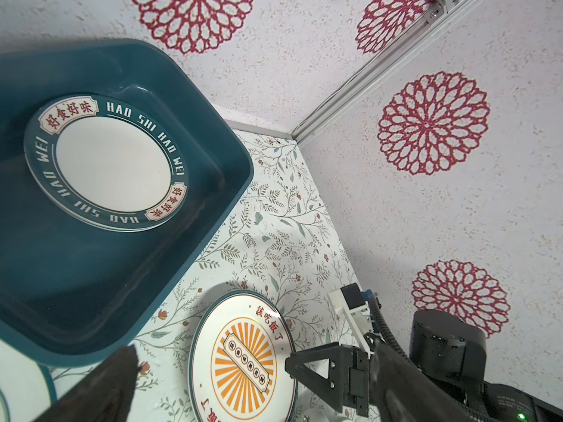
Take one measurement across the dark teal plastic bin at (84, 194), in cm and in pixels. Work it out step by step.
Real size ~ 31.9 cm
Edge pixels: (84, 43), (84, 365)
Apparent size = 365 - 43 = 322 px
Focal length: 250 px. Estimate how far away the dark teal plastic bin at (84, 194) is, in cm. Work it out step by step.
Depth = focal length * real size / apparent size = 250 * 31.9 / 322 = 24.8 cm
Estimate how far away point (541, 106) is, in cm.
45.5
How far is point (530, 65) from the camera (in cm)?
45.9
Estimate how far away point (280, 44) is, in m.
0.463
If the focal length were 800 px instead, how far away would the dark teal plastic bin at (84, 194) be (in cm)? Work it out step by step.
Depth = focal length * real size / apparent size = 800 * 31.9 / 322 = 79.3 cm
